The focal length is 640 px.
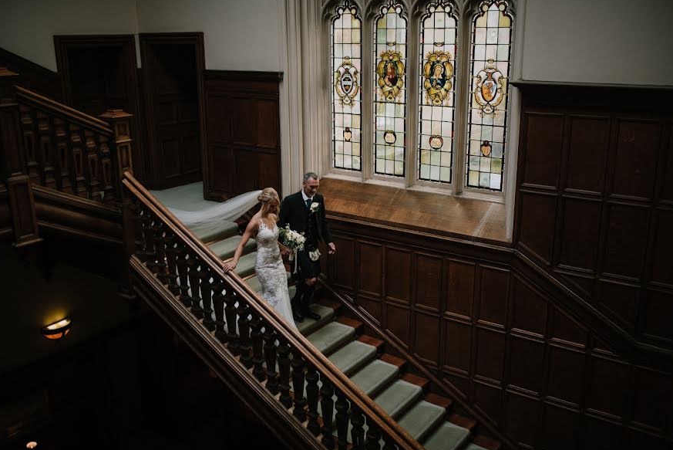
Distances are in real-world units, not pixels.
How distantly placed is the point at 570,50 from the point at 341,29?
3.15 m

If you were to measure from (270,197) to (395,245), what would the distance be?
2186mm

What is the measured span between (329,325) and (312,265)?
119cm

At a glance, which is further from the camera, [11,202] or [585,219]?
[585,219]

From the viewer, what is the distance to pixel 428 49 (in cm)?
789

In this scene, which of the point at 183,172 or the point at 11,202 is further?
the point at 183,172

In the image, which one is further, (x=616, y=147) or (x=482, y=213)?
(x=482, y=213)

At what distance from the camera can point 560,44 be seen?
6.50 m

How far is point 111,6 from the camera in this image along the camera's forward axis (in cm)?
922

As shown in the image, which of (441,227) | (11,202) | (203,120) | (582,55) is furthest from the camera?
(203,120)

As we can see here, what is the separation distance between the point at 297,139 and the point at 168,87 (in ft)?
8.63

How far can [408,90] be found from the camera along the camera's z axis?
8069mm

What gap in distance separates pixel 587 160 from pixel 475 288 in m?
1.94

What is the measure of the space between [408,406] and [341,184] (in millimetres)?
3027

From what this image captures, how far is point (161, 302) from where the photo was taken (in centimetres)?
646

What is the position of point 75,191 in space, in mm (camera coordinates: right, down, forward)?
(-2474, -315, 6118)

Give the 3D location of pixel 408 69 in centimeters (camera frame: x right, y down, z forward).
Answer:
(90, -194, 803)

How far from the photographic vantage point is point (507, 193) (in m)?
7.39

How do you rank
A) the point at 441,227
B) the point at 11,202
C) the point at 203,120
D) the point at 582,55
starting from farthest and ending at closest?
the point at 203,120 > the point at 441,227 > the point at 582,55 > the point at 11,202

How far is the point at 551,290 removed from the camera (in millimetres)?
7011

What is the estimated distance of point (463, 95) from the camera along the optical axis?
25.3ft

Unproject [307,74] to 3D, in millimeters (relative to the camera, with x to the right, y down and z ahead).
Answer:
(-374, -1969, 8427)

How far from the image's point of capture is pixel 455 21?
7.58 m
